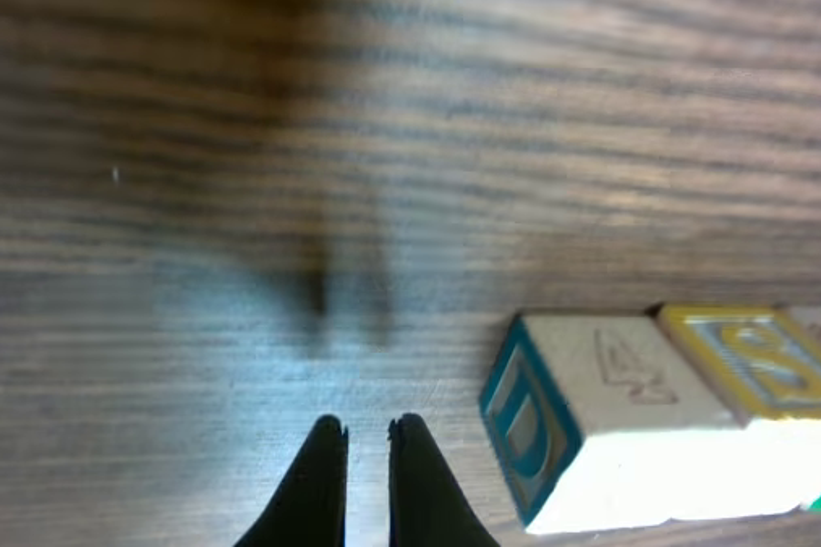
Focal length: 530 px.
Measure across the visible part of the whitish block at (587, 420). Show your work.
Physical span ≈ 4.4 cm
Edge pixels: (488, 429), (727, 408)
Span in pixels = √((727 - 488)² + (429 - 408)²) = 240 px
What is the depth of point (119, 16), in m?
0.064
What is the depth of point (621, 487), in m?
0.092
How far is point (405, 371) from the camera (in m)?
0.111
